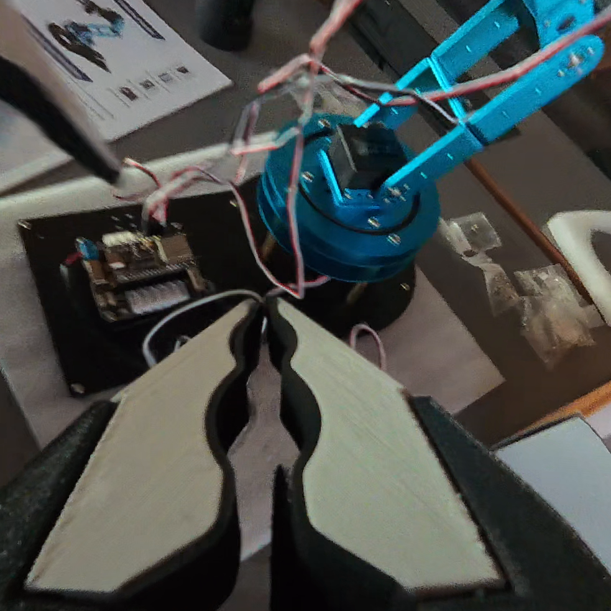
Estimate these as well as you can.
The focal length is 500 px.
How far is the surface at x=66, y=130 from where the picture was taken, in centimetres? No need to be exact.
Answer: 17 centimetres
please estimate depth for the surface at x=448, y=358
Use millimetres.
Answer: 389 millimetres
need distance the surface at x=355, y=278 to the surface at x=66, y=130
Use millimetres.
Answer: 201 millimetres
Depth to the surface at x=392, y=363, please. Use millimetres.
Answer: 369 millimetres
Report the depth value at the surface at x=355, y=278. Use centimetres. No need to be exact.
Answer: 33 centimetres
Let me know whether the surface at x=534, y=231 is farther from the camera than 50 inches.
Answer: no
